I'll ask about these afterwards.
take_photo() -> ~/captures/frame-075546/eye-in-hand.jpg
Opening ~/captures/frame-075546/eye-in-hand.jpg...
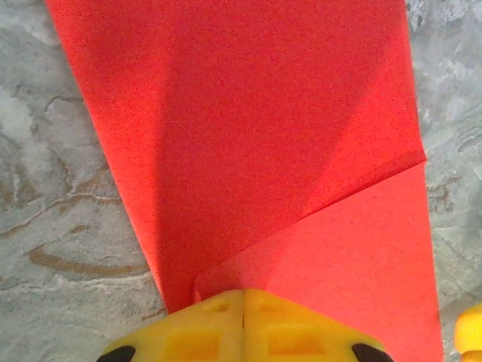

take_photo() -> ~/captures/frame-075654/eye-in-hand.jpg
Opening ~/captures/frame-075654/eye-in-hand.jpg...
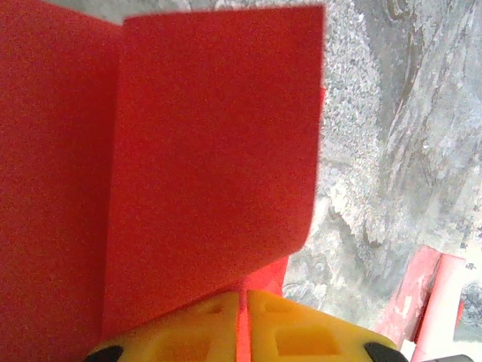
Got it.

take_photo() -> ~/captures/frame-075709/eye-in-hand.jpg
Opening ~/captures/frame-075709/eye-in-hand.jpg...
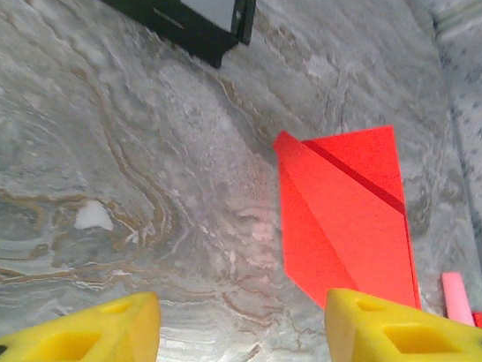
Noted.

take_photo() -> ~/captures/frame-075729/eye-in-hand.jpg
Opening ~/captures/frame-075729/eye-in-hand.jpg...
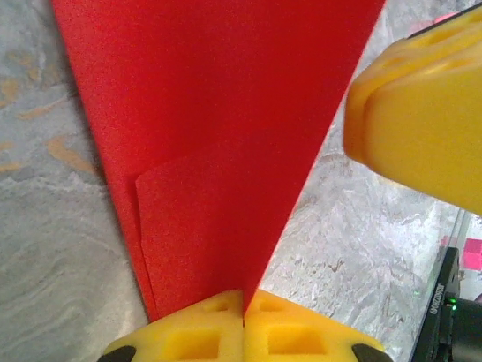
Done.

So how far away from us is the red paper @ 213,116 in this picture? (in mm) 84 mm
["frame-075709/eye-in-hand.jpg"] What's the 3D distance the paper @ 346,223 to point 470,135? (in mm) 571 mm
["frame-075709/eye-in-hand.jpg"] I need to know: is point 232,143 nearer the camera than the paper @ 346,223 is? no
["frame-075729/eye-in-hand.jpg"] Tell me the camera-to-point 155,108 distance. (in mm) 75 mm
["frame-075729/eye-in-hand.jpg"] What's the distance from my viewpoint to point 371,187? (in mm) 197 mm
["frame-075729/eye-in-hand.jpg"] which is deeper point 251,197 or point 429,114 point 251,197
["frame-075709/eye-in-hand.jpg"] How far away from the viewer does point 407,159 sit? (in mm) 468 mm
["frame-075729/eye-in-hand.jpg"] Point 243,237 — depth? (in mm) 87 mm
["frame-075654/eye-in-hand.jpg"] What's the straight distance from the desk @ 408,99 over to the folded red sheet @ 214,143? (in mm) 126 mm
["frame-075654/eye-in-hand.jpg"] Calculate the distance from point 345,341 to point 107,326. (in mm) 44 mm
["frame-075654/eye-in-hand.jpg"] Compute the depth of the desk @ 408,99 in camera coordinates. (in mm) 158 mm
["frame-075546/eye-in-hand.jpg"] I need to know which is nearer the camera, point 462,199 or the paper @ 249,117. the paper @ 249,117
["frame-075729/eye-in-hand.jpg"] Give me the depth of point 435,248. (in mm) 346 mm
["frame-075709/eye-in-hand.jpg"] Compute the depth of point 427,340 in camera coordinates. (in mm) 70 mm
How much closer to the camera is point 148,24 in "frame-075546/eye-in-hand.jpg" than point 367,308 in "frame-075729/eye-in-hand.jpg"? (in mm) 125 mm
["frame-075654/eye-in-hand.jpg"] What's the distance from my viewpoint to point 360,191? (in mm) 144 mm
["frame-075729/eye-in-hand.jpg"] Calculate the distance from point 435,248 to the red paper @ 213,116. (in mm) 341 mm
